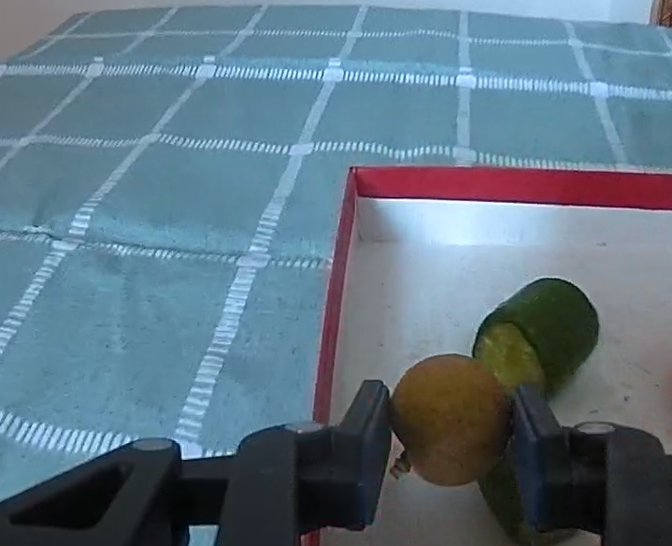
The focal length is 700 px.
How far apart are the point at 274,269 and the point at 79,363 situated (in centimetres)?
8.8

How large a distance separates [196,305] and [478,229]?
4.65 inches

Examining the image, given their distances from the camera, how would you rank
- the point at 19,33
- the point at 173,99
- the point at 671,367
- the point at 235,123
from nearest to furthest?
the point at 671,367
the point at 235,123
the point at 173,99
the point at 19,33

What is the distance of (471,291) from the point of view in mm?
262

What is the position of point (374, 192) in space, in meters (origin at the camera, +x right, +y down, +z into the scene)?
(0.015, -0.033, 0.279)

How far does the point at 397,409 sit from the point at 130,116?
328 mm

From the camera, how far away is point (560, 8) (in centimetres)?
80.3

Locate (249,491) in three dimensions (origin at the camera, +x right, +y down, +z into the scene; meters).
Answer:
(-0.012, 0.028, 0.087)

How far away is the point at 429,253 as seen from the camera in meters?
0.28

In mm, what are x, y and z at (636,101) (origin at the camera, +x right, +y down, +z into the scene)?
(196, -113, 419)

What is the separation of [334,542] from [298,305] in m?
0.11

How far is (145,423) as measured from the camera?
220 millimetres

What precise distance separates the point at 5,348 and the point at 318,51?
0.33 m

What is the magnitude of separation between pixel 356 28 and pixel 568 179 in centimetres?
31.5

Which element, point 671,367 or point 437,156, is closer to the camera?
point 671,367

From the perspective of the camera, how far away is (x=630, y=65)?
47.2 cm

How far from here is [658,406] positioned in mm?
209

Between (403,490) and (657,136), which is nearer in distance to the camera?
(403,490)

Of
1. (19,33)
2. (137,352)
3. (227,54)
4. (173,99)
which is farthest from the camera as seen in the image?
(19,33)

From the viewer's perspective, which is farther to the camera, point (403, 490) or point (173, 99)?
point (173, 99)

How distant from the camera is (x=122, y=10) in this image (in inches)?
23.99

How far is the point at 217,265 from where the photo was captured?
0.29m

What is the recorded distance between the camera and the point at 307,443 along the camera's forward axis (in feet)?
0.34
